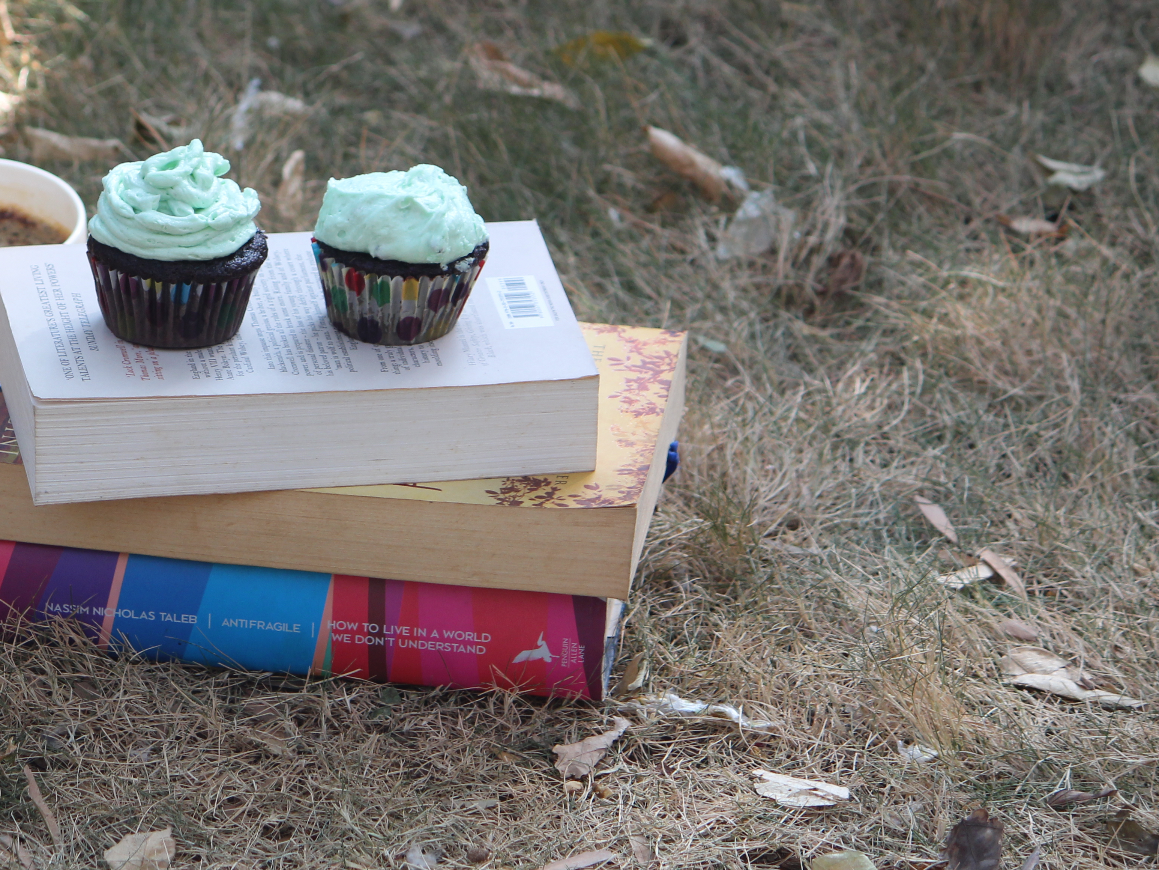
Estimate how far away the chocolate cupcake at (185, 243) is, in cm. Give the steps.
Edge pixels: (195, 140), (195, 348)
Actual span ≈ 6.9 cm
Span in the image = 348 − 140 = 208 px
Focal length ≈ 6630 px
Distance = focal length × actual span / span in the image = 6630 × 6.9 / 208 = 219.9 cm
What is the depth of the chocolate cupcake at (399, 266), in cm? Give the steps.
Edge pixels: (416, 165), (415, 344)
Actual span ≈ 6.0 cm
Span in the image = √((416 − 415)² + (344 − 165)²) = 179 px
Distance = focal length × actual span / span in the image = 6630 × 6.0 / 179 = 222.2 cm
